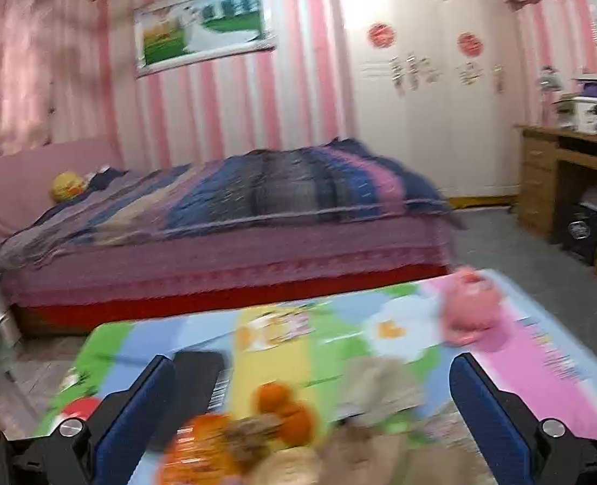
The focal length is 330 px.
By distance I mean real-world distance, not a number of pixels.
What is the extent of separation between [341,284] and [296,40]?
8.015ft

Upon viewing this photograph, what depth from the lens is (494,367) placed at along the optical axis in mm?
320

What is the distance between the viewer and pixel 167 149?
291.9cm

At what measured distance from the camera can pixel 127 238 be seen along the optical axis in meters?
1.121

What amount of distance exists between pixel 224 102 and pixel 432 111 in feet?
5.834

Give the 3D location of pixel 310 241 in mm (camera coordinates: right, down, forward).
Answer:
(39, -3, 1135)

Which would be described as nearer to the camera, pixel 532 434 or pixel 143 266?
pixel 532 434

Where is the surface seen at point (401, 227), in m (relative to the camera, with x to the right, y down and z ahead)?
(0.351, -0.056, 1.114)

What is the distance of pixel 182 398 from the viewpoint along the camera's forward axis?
12.81 inches

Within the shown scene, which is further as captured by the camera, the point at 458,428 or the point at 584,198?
the point at 584,198

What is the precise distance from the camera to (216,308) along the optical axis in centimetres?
120.5

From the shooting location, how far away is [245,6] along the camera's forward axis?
8.066 ft

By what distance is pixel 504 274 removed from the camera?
57.36 inches

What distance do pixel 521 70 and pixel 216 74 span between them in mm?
2697

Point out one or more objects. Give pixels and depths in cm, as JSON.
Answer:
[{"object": "pink piggy mug", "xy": [468, 304], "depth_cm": 36.8}, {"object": "orange snack bag", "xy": [198, 461], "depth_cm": 20.6}, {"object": "bed", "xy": [229, 233], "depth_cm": 112.5}, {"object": "black remote", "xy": [198, 380], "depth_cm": 35.2}, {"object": "round pale lid", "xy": [280, 477], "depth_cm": 22.0}]

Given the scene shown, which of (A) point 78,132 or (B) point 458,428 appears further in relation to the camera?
(A) point 78,132

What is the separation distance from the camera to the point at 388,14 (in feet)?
6.674

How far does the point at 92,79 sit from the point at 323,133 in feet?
7.745
